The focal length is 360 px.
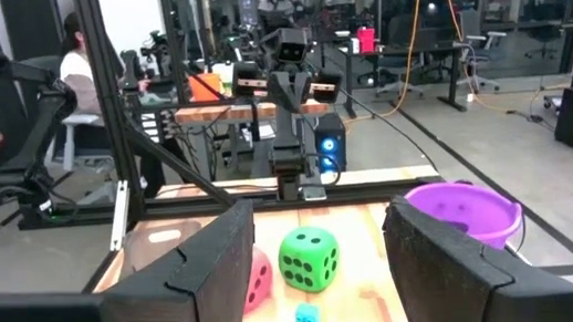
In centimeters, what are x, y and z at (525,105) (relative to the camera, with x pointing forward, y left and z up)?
(388.4, -262.7, 60.6)

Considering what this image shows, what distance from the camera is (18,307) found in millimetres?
36

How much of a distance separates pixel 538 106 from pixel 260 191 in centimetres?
410.4

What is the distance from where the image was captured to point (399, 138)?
3.304 m

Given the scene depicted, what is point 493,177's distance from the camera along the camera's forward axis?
256.1cm

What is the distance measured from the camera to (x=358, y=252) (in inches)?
26.66

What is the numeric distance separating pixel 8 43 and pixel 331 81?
3.461 m

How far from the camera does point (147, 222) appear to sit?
823mm

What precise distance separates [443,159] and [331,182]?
225.0 centimetres

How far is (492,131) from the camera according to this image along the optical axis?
3.390 meters

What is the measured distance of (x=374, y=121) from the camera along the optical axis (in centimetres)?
384.2

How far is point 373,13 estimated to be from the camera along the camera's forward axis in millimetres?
4135

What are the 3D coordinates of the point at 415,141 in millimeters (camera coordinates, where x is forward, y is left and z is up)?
(3265, -1174, 182)

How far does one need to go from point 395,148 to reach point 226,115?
187.7 cm

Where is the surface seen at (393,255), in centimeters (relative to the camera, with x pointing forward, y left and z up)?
(9.8, -2.9, -2.5)

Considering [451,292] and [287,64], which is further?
[287,64]

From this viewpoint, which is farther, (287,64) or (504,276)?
(287,64)

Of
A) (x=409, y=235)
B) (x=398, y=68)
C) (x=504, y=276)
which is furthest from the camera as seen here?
(x=398, y=68)

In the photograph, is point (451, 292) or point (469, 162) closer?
point (451, 292)

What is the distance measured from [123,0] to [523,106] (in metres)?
4.221

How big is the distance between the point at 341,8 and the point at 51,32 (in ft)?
9.829

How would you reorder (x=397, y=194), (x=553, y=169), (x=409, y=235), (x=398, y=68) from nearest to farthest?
1. (x=409, y=235)
2. (x=397, y=194)
3. (x=553, y=169)
4. (x=398, y=68)

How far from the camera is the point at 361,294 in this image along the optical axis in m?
0.578
